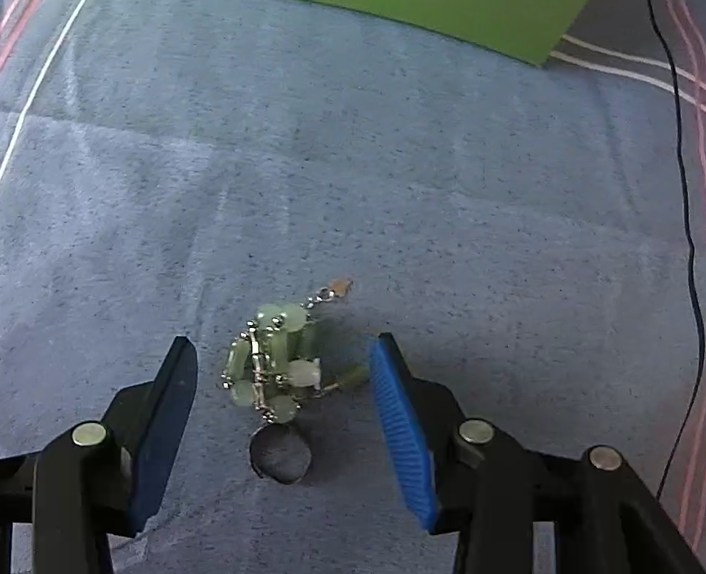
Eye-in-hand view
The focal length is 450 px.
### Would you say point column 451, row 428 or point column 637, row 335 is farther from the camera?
Point column 637, row 335

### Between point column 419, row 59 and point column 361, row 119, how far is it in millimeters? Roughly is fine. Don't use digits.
Thirty-eight millimetres

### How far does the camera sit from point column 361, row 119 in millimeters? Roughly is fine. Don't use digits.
One hundred fifty-one millimetres

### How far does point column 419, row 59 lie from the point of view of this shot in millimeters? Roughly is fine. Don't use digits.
One hundred fifty-eight millimetres

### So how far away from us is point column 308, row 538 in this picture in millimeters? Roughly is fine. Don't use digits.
One hundred twenty-eight millimetres

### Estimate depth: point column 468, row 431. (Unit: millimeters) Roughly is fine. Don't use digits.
Eighty-two millimetres

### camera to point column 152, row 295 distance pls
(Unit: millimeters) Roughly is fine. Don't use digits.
One hundred thirty-four millimetres

